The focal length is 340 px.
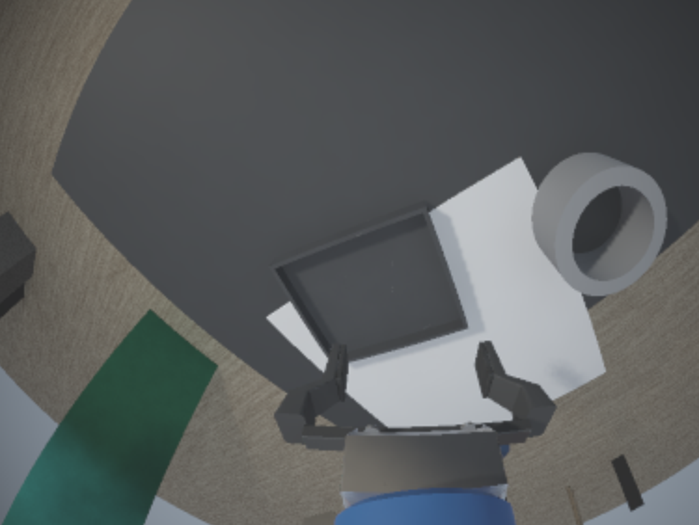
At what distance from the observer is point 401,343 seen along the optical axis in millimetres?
299

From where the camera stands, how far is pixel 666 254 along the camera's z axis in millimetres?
1038

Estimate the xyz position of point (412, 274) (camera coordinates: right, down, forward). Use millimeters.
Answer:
(52, 10, 276)

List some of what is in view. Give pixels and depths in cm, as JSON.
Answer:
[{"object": "tray", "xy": [373, 285], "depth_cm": 28.6}]

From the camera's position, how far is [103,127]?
24.9 centimetres

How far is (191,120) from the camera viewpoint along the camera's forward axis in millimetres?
241

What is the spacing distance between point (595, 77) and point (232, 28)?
0.896ft

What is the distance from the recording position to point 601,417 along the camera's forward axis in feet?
5.089

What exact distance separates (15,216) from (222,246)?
225.4cm

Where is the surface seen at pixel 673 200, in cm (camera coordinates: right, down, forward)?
(29.4, -6.3, 20.9)

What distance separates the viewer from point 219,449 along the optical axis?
6.843 feet

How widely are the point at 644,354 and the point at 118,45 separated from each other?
2182 millimetres

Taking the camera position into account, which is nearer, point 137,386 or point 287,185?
point 287,185

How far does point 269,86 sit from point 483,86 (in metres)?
0.153

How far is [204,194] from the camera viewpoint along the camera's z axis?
270 millimetres

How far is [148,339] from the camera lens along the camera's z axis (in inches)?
55.09

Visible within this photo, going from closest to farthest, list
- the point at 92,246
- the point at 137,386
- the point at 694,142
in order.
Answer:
the point at 694,142, the point at 137,386, the point at 92,246
